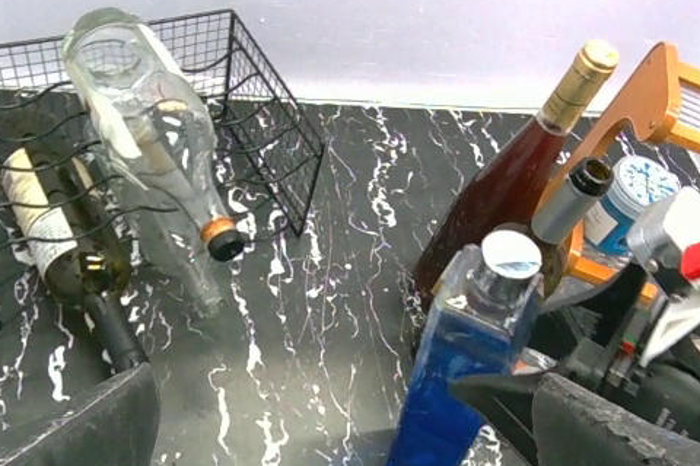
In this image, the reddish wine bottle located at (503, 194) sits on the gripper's right.
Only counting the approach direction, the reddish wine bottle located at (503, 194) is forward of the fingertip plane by 35.0 cm.
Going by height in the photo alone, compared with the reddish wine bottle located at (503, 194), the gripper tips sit lower.
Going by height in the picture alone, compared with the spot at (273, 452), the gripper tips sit higher.
